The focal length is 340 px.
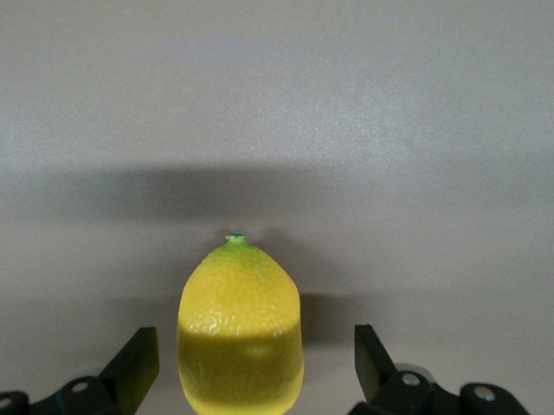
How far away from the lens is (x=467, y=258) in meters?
0.19

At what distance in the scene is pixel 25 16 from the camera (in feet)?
0.56

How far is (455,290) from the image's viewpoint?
19.0 centimetres

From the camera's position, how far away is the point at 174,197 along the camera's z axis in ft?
0.60

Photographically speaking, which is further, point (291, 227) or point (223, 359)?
point (291, 227)

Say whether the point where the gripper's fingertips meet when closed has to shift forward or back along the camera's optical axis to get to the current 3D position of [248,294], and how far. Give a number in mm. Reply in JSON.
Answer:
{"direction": "back", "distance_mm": 22}

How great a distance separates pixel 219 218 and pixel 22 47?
13.5 cm

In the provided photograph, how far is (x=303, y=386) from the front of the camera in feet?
0.66

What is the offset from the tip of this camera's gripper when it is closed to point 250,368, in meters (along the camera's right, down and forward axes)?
(-0.001, 0.005, -0.029)

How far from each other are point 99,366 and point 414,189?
0.688ft

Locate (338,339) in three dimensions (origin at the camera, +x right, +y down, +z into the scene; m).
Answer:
(0.035, 0.076, 0.195)

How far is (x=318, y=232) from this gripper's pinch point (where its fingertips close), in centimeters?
6.1

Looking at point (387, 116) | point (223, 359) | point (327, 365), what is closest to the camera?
point (223, 359)

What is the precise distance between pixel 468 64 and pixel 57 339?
0.907ft

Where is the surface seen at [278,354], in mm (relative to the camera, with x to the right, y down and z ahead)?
(0, 60, 138)

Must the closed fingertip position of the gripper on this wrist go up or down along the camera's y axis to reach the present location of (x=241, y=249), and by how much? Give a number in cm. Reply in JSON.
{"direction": "up", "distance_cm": 4.0}

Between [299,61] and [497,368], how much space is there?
0.21 metres

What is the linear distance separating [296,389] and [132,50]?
184mm

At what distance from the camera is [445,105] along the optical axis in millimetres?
175

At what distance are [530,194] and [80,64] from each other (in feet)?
0.82

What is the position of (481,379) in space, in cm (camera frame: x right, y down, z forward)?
(12.1, 10.2, 19.8)

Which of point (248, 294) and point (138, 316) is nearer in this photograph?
point (248, 294)

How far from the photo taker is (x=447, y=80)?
0.17 meters

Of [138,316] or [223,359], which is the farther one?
[138,316]

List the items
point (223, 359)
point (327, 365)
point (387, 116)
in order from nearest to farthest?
point (223, 359)
point (387, 116)
point (327, 365)

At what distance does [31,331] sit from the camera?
7.72 inches

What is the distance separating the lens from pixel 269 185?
182 mm
